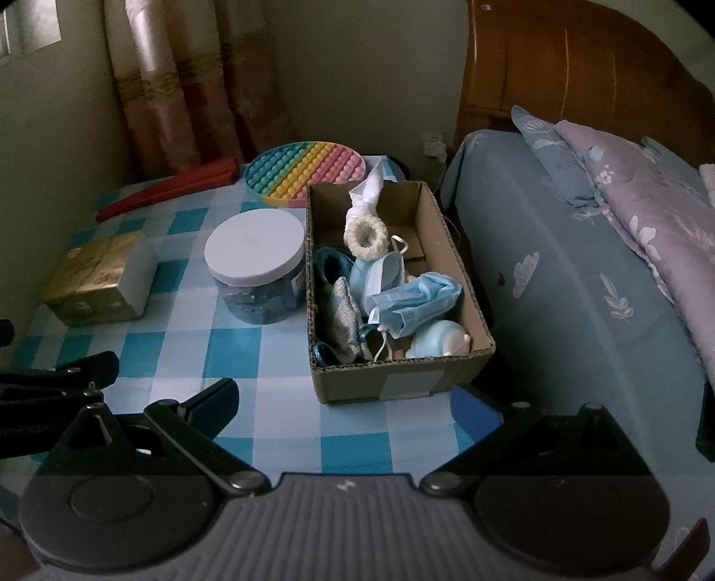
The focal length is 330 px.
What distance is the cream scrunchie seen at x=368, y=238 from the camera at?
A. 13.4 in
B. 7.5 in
A.

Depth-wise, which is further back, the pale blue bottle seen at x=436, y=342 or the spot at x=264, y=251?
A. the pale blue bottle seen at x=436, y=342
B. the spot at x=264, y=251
B.

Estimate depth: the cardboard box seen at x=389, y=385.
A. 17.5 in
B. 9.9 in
B.

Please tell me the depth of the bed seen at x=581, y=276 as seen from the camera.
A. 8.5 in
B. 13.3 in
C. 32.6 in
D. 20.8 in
D.

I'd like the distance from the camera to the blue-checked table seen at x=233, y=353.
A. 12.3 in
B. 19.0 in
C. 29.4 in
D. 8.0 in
A.

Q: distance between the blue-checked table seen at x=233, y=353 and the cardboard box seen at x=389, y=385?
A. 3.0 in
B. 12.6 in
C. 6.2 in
C.

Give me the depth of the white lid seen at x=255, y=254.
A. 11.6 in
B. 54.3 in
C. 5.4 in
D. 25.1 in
A.

